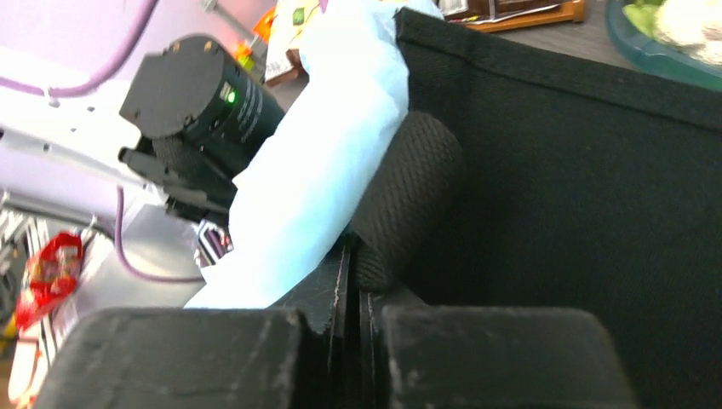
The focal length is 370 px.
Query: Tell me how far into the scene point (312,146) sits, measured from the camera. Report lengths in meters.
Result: I'd say 0.115 meters.
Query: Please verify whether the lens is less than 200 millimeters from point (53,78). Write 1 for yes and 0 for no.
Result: 0
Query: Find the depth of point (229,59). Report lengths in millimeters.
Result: 170 millimeters.
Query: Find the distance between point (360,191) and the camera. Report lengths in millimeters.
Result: About 116 millimeters from the camera.
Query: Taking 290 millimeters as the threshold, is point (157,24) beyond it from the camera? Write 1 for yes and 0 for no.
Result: 1
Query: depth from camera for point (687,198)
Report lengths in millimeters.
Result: About 174 millimeters.
